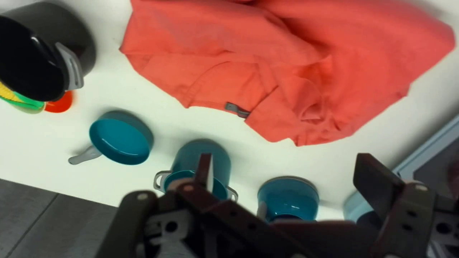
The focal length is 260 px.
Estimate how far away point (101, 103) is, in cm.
46.5
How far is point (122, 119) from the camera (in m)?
0.457
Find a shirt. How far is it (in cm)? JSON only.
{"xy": [272, 67], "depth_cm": 35.5}
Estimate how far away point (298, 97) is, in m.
0.373
